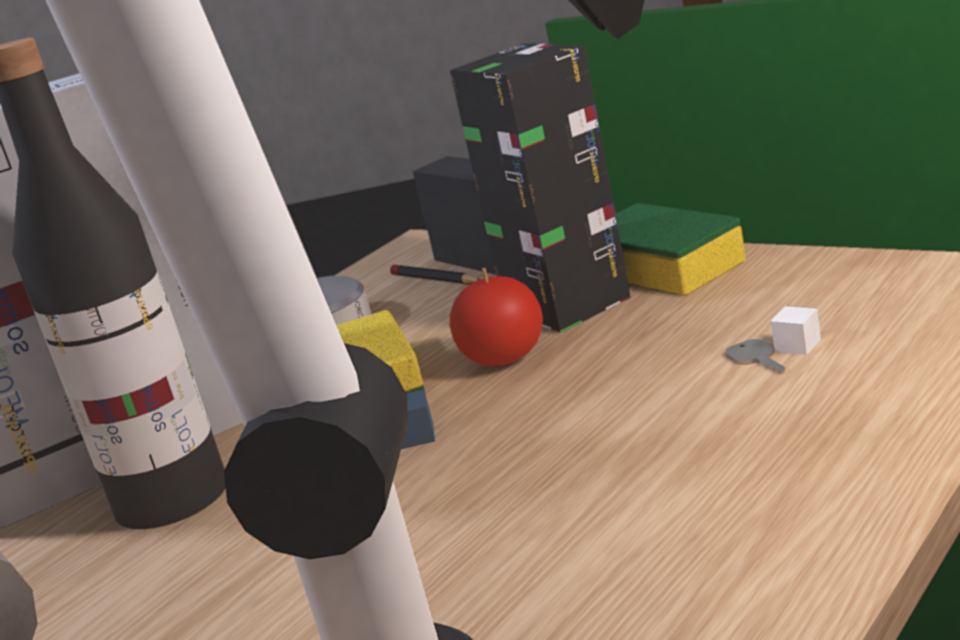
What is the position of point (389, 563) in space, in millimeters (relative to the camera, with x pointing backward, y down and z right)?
(-497, 98, -36)

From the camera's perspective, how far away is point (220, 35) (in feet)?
12.823

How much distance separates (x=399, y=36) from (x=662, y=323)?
315.6 cm

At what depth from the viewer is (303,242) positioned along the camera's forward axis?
12.123 ft

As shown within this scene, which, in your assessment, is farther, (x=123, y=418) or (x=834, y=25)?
(x=834, y=25)

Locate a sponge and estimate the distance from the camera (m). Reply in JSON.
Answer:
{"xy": [677, 247], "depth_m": 0.923}

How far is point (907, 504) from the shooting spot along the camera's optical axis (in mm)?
629

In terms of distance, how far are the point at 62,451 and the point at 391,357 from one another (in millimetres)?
229

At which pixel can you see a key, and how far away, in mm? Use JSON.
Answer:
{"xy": [753, 354], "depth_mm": 811}

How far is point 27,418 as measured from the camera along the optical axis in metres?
0.815

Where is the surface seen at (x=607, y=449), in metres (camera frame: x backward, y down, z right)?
(-0.746, 0.078, 0.077)

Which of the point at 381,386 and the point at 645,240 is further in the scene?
the point at 645,240

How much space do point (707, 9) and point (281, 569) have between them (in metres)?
0.804

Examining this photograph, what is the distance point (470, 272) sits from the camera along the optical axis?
3.535 feet

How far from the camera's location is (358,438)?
0.455 metres

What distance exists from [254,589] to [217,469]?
0.130 metres

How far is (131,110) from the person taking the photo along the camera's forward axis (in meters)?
0.420

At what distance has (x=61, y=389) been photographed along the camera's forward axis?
2.696 feet

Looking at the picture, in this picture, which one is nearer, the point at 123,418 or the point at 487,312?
the point at 123,418
